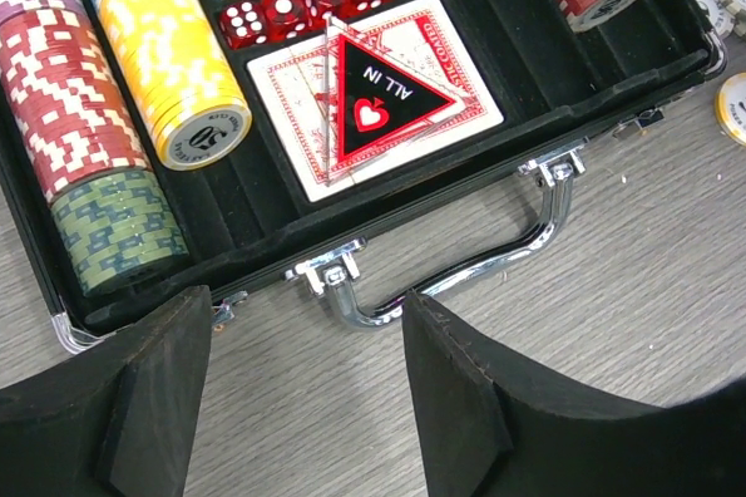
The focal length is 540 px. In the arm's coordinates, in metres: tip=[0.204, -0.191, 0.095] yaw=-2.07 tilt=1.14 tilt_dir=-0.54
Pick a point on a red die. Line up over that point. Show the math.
Red die: at (242, 19)
Going straight down, the gripper lands at: (288, 331)
Error right in the picture ≈ -0.022 m
Error up in the picture ≈ 0.124 m
Picture right, in the arm's axes = (cos(yaw), sin(yaw)) = (cos(-2.07), sin(-2.07)) = (-0.479, -0.878)
Picture up, in the arm's axes = (-sin(yaw), cos(yaw)) = (0.878, -0.479)
Move = error right × picture right + error up × picture up = -0.022 × (-0.479, -0.878) + 0.124 × (0.878, -0.479) = (0.119, -0.040) m
Target = tip + move = (0.204, -0.191) + (0.119, -0.040) = (0.323, -0.231) m
Length of the move = √(0.119² + (-0.040)²) = 0.126 m
Lined up before moving (within 0.02 m)? 0.126 ≥ 0.02, so no
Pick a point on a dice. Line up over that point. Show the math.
Dice: at (282, 4)
Going straight down, the gripper lands at: (288, 331)
Error right in the picture ≈ -0.005 m
Error up in the picture ≈ 0.133 m
Picture right, in the arm's axes = (cos(yaw), sin(yaw)) = (cos(-2.07), sin(-2.07)) = (-0.479, -0.878)
Picture up, in the arm's axes = (-sin(yaw), cos(yaw)) = (0.878, -0.479)
Move = error right × picture right + error up × picture up = -0.005 × (-0.479, -0.878) + 0.133 × (0.878, -0.479) = (0.119, -0.059) m
Target = tip + move = (0.204, -0.191) + (0.119, -0.059) = (0.323, -0.250) m
Length of the move = √(0.119² + (-0.059)²) = 0.133 m
Lined up before moving (within 0.02 m)? 0.133 ≥ 0.02, so no
